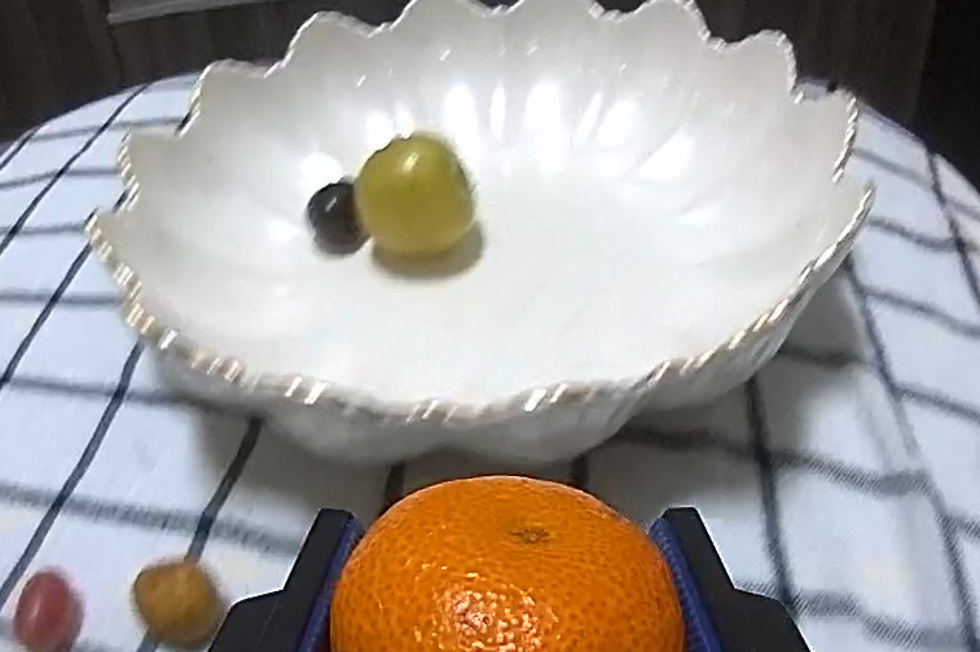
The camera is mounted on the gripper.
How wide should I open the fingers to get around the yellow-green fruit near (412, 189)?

approx. 0.043 m

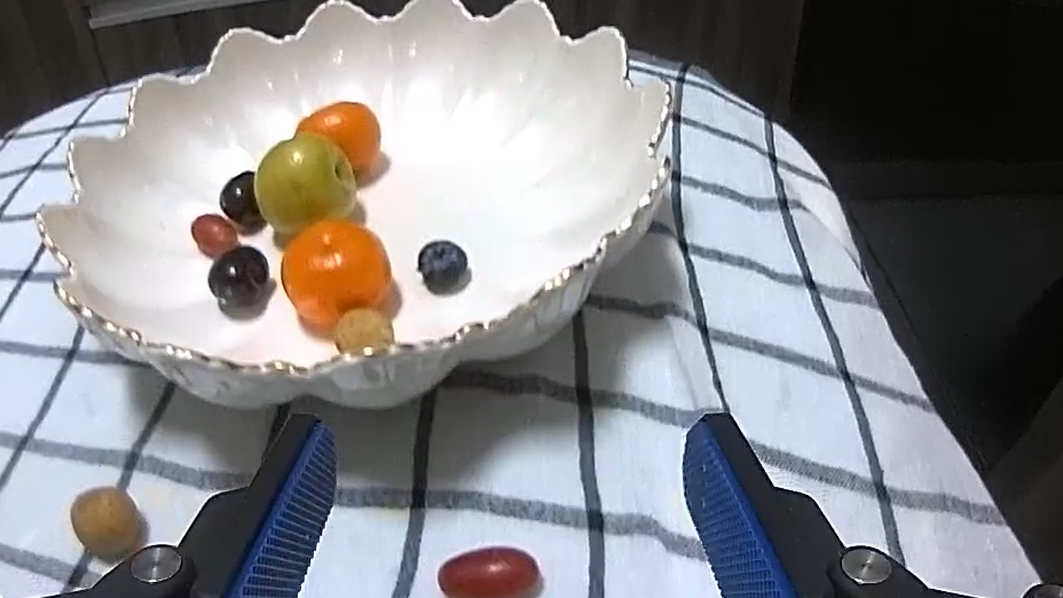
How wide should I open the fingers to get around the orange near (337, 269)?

approx. 0.043 m

